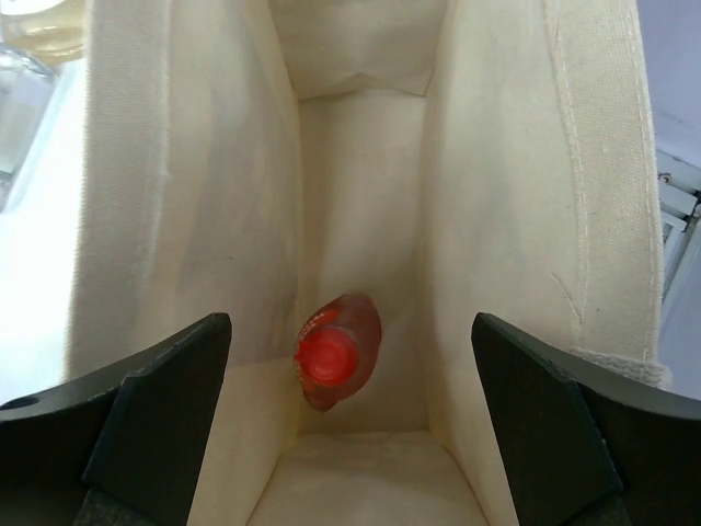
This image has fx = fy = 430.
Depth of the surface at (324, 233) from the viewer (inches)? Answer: 16.6 inches
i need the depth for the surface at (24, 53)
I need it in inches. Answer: 16.7 inches
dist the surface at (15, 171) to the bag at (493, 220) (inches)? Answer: 19.3 inches
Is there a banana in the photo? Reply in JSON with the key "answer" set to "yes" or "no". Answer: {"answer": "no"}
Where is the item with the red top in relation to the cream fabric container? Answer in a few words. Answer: Inside it, at the bottom
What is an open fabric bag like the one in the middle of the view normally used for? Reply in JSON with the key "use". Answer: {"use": "holding and carrying things"}
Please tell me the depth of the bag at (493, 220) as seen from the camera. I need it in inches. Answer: 7.4 inches
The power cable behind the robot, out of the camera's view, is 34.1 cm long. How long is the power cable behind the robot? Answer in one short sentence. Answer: The power cable is 34.1 cm long.
